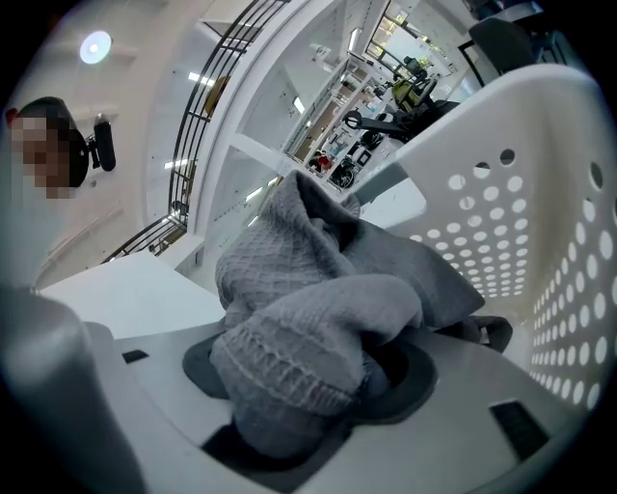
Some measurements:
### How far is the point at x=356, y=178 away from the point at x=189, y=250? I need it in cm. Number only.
386.2

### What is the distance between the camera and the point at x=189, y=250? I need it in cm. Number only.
287.6

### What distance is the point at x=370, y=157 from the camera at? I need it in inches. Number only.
80.6

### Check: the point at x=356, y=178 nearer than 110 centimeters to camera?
No

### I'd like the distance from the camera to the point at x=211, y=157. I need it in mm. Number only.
2104

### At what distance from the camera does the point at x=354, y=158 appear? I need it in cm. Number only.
210.3

